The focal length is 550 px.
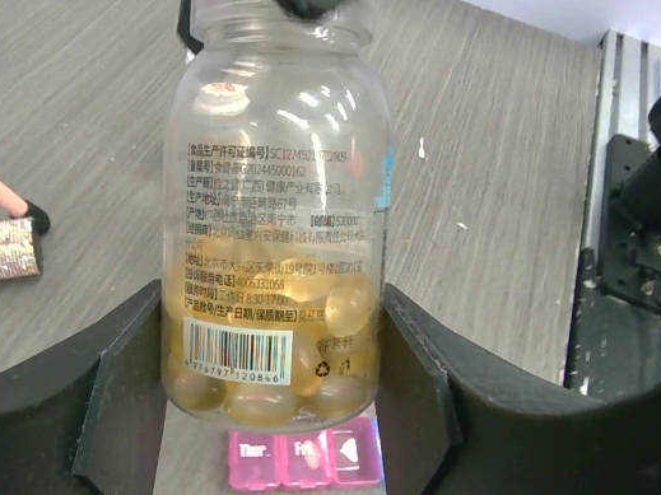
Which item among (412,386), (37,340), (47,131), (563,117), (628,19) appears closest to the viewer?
(412,386)

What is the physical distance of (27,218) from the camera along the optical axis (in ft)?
1.149

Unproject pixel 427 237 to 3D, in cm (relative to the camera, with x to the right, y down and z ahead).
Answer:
(7.7, -0.9, 45.4)

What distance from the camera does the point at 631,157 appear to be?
54.5cm

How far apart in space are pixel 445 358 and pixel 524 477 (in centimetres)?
3.5

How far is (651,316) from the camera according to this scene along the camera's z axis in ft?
1.474

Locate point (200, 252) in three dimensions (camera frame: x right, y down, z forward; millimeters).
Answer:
(-25, 1, 104)

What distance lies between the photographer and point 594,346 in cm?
42.4

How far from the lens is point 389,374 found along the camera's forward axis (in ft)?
0.402

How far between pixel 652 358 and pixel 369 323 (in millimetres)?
392

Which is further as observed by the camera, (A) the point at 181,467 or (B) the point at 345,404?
(A) the point at 181,467

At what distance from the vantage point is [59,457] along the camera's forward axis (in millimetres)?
69

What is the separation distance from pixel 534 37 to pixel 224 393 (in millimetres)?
680

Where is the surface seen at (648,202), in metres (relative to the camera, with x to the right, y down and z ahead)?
(0.259, -0.037, 0.472)

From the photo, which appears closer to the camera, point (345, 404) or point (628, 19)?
point (345, 404)

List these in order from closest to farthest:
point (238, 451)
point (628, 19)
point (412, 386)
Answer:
point (412, 386) < point (238, 451) < point (628, 19)

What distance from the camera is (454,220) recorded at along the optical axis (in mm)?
471

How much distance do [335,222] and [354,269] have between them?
1.0 centimetres

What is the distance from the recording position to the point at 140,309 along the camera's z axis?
4.57 inches

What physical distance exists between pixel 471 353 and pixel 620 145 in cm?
53.6

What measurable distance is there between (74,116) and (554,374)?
1.415ft

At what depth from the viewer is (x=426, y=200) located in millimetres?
478

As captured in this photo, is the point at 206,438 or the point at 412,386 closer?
the point at 412,386
